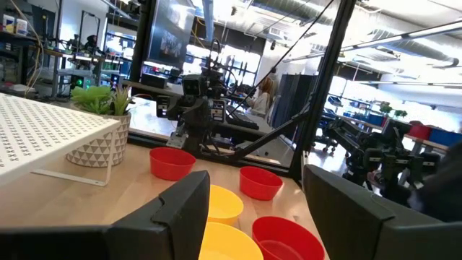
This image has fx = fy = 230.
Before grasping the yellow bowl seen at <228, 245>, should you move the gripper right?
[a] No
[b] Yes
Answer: a
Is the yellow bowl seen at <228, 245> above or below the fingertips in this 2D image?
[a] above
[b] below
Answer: b
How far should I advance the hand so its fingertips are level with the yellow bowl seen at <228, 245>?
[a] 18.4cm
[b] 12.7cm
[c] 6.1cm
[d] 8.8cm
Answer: a
